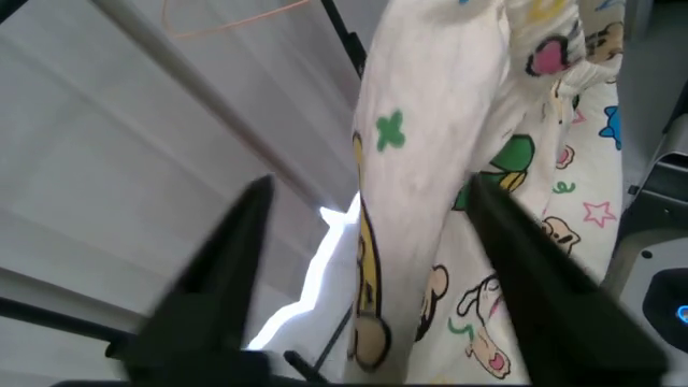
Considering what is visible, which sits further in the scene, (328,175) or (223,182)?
(328,175)

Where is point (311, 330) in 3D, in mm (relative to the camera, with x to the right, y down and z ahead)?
(-102, 454, 1165)

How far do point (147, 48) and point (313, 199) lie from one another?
0.69 meters

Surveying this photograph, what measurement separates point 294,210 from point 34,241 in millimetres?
674

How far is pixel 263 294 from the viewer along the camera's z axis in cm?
116.4

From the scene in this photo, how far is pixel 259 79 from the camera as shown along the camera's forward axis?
961 mm

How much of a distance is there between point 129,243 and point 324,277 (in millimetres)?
628

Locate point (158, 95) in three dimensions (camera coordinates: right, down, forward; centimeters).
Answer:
(-42.3, -23.0, 80.1)

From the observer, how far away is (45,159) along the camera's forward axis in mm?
693

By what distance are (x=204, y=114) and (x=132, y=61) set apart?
0.640ft

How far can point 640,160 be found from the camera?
1024mm

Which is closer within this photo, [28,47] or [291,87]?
[28,47]

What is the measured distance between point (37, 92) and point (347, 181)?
0.91 meters

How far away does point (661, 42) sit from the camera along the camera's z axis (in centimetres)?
119.0

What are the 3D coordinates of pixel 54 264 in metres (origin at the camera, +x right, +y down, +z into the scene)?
(-0.649, 0.159, 0.781)

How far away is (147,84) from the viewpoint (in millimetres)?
779

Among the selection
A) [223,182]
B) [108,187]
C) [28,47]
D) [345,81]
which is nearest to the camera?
[28,47]

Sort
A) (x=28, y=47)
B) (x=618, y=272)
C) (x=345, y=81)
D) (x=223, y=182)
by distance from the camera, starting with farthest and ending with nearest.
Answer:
(x=345, y=81), (x=223, y=182), (x=28, y=47), (x=618, y=272)

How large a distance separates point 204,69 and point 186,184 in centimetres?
29.4

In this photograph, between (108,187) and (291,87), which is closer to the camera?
(108,187)

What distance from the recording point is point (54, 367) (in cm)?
82.1

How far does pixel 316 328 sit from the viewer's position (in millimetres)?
1163

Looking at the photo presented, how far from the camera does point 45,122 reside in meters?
0.67
